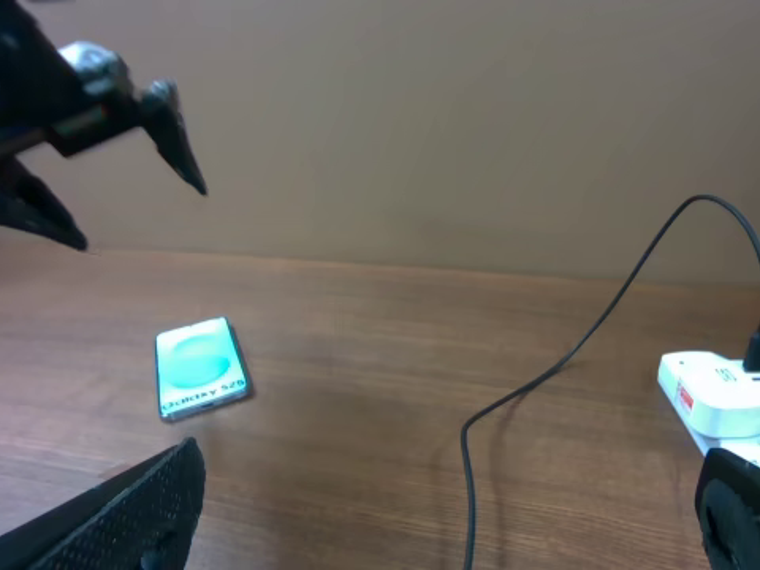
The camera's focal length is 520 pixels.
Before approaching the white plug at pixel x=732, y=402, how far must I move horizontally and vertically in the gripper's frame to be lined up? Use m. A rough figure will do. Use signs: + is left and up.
[-0.17, -0.13]
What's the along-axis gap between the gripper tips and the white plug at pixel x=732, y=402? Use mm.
186
